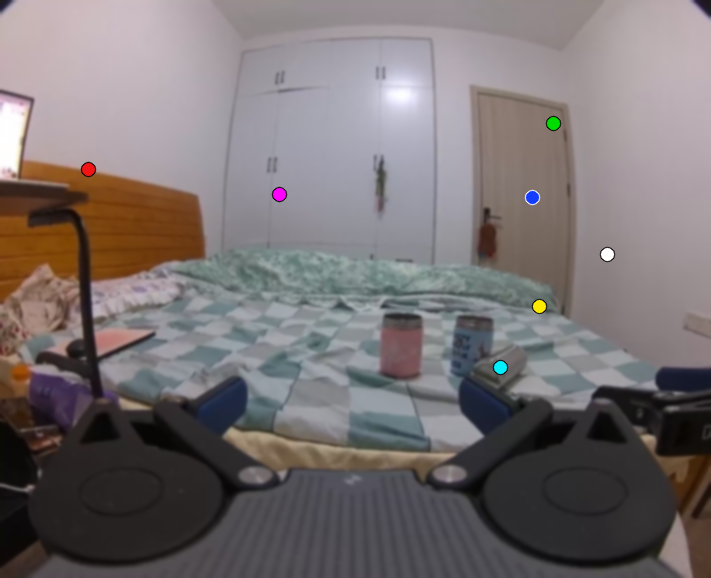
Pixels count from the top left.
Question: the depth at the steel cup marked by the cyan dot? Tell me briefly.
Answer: The camera is 0.53 metres from the steel cup marked by the cyan dot.

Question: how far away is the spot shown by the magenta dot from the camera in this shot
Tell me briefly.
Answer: The spot shown by the magenta dot sits about 2.53 metres away.

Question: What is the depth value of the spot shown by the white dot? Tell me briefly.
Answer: It's about 1.85 metres away.

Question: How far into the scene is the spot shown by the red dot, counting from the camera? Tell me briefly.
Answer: About 1.15 metres.

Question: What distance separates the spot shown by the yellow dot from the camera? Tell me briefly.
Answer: Depth: 1.26 metres.

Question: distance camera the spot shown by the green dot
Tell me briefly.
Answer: 2.15 metres, roughly.

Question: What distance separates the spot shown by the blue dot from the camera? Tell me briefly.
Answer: Somewhere near 2.28 metres.

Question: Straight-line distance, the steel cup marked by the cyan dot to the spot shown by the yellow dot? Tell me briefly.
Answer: 0.90 metres or so.

